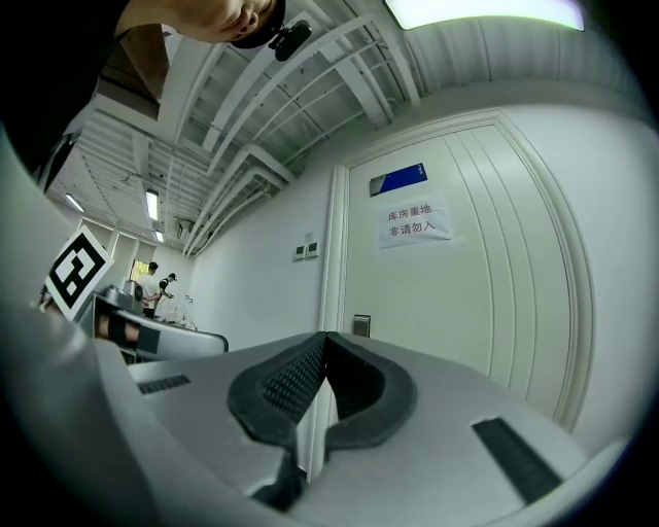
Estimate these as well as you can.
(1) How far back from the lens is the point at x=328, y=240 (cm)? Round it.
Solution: 81 centimeters
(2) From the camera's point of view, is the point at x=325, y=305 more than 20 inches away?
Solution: yes
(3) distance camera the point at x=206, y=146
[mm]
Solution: 951 millimeters
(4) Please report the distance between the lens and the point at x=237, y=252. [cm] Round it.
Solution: 175 centimeters
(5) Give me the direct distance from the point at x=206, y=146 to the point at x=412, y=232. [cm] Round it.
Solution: 168 centimeters
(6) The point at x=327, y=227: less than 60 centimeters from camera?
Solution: no
